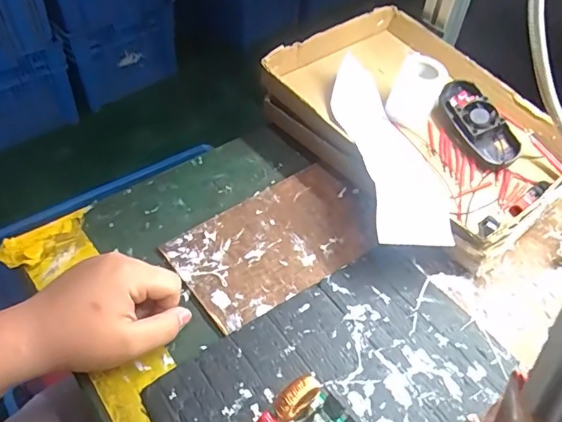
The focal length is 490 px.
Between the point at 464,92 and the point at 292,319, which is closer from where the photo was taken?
the point at 292,319

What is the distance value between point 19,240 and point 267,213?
0.752 feet

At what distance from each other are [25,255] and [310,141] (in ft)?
0.991

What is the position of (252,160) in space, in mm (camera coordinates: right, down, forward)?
(-31, -55, 536)

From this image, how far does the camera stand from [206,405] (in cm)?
36.0

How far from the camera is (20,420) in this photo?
0.510 metres

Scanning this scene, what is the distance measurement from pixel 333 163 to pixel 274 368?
9.64 inches

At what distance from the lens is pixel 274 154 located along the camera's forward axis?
547 millimetres

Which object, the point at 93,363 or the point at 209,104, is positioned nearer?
the point at 93,363

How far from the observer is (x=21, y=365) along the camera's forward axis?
13.34 inches

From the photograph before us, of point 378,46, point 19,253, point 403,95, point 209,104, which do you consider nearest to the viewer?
point 19,253

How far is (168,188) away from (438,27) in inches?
15.36

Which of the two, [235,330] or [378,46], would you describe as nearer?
[235,330]

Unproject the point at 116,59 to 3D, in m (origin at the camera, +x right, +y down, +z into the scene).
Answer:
(-0.533, -0.491, 1.599)

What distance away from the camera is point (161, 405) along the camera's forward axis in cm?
36.1

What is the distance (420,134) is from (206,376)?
0.341m

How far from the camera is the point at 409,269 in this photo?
44.8 cm

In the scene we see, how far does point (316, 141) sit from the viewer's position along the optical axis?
0.536 m

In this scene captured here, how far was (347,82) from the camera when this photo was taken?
534 millimetres

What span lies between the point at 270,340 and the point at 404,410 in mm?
113

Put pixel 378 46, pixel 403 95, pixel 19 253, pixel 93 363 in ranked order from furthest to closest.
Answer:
pixel 378 46
pixel 403 95
pixel 19 253
pixel 93 363

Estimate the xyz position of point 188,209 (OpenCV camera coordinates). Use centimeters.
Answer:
(-9.2, -0.1, 49.2)

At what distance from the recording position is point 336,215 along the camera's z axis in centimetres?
49.1
